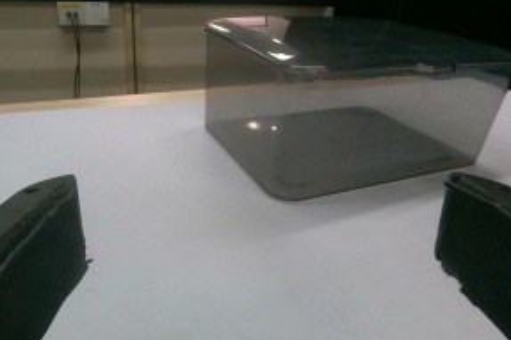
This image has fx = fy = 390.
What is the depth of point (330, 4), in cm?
147.7
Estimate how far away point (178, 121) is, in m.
0.407
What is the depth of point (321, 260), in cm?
23.4
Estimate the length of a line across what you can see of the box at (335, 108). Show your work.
Actual size ~ 25.1 cm
Endpoints: (207, 106), (497, 111)
Size in the image = sqrt((497 - 207)**2 + (111 - 106)**2) = 290 px
